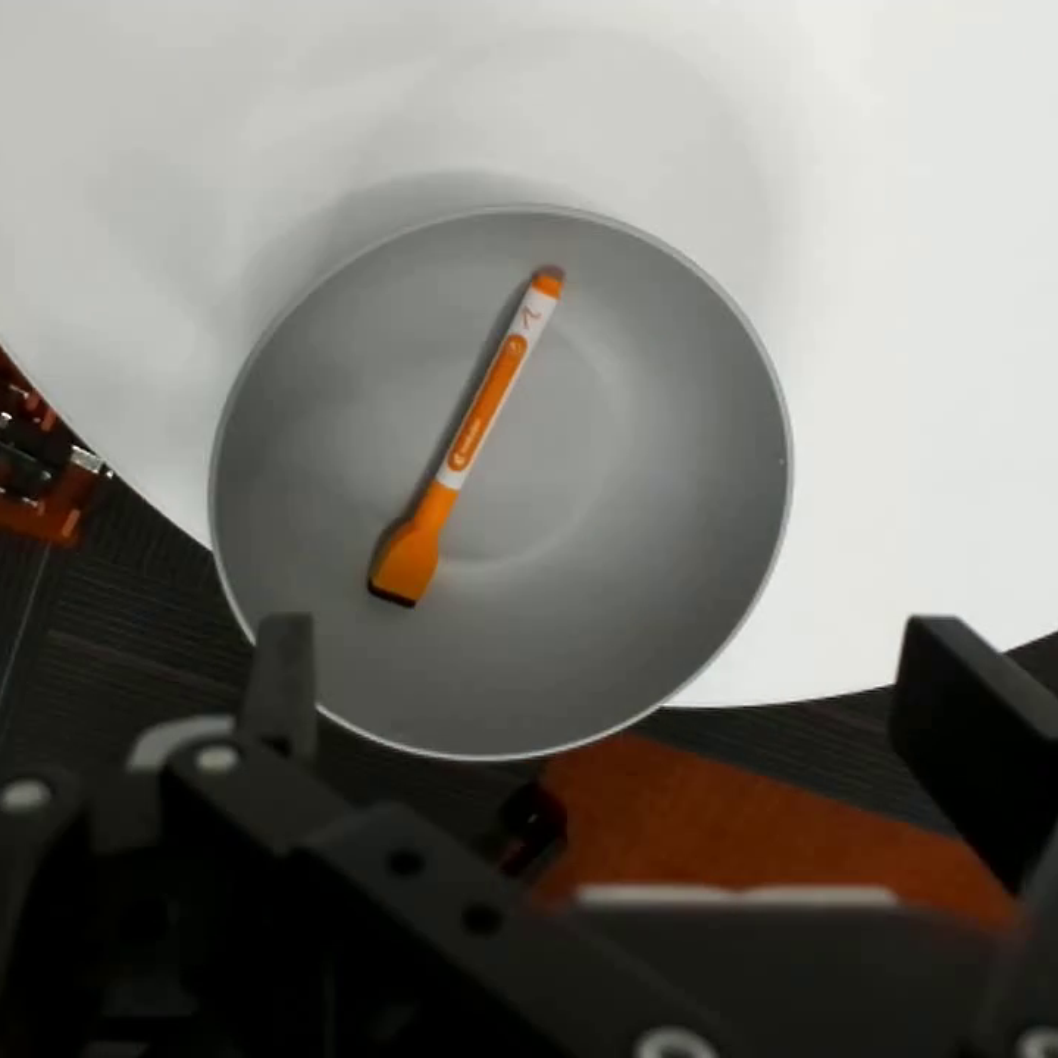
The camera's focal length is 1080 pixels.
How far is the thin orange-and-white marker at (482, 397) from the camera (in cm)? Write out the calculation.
Real span ~ 11.8 cm
Edge pixels: (388, 600), (542, 270)
Apparent span = sqrt((542 - 388)**2 + (600 - 270)**2) = 364 px
Depth = focal length * real span / apparent span = 1080 * 11.8 / 364 = 35.0 cm
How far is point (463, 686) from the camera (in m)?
0.36
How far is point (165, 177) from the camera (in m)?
0.33
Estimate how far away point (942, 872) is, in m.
1.42
